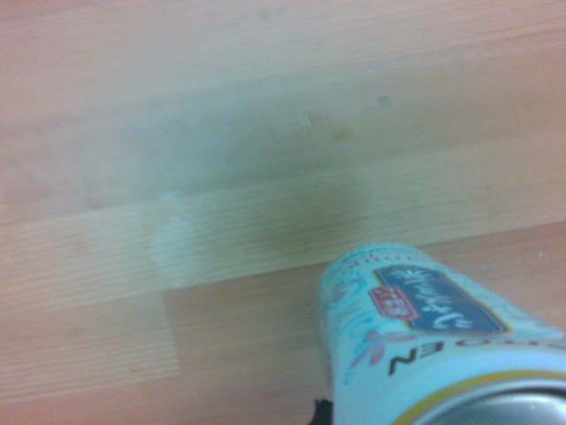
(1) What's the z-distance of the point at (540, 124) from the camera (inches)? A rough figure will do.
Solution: 11 inches
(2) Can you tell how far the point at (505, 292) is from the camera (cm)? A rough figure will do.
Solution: 28 centimeters
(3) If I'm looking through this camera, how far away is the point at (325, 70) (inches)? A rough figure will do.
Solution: 10 inches
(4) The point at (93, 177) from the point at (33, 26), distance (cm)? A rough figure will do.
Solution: 7 centimeters
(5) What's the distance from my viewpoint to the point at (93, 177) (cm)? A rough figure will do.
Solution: 26 centimeters
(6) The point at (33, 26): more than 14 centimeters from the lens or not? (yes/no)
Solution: yes
